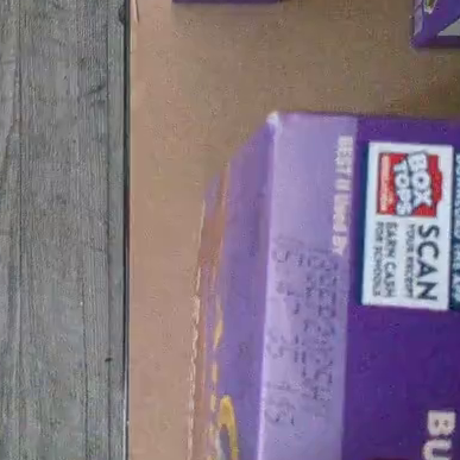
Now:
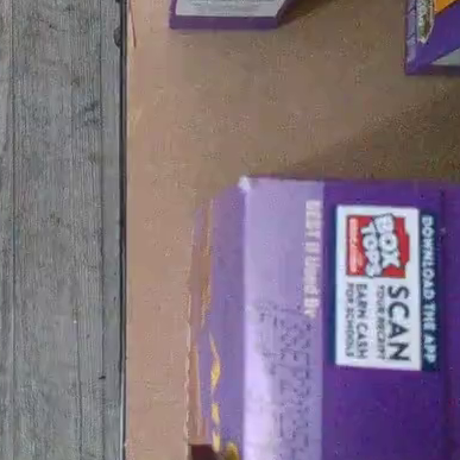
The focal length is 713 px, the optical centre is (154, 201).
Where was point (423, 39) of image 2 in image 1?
[430, 10]
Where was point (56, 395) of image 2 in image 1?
[62, 376]
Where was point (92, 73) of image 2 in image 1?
[98, 54]
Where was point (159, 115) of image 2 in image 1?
[163, 91]
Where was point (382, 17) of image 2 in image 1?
out of view
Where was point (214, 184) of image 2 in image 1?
[218, 160]
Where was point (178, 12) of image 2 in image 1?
out of view
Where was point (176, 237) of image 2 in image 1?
[179, 213]
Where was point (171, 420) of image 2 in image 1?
[175, 397]
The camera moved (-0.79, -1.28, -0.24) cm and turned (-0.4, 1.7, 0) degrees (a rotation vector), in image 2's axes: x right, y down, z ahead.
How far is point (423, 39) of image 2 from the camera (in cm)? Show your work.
In image 1: (430, 10)
Lens distortion: small
With the camera's turn undone = (430, 10) rotated by (0.4, -1.7, 0) degrees = (406, 7)
Shift in y = 7 - 39 = -32 px
Pixels from centre = 7 - 201 = -194 px
Depth = (focal length * move down - pixels from centre * move ahead) / shift = (713 * (-1.28) - (-194) * (-0.24)) / (-32) = (-912.64 - 46.56) / (-32) = -959.2 / (-32) = 30.0 cm
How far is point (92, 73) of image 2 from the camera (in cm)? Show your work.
In image 1: (98, 54)
Lens distortion: small
With the camera's turn undone = (98, 54) rotated by (0.4, -1.7, 0) degrees = (77, 48)
Shift in y = 48 - 73 = -25 px
Pixels from centre = 48 - 201 = -153 px
Depth = (focal length * move down - pixels from centre * move ahead) / shift = (713 * (-1.28) - (-153) * (-0.24)) / (-25) = (-912.64 - 36.72) / (-25) = -949.36 / (-25) = 38.0 cm
